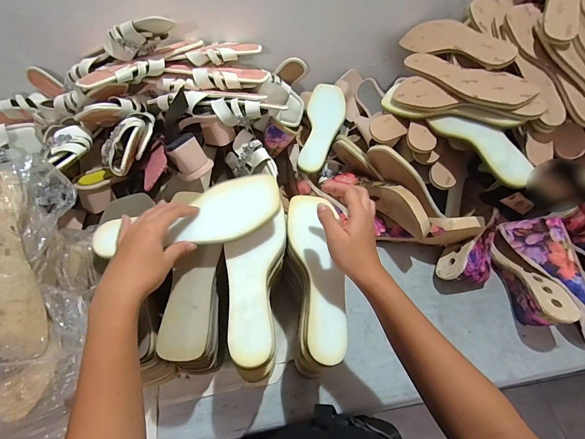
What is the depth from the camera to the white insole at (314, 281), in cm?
44.2
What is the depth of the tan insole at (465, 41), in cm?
62.2
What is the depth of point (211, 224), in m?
0.411
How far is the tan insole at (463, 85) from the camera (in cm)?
57.3
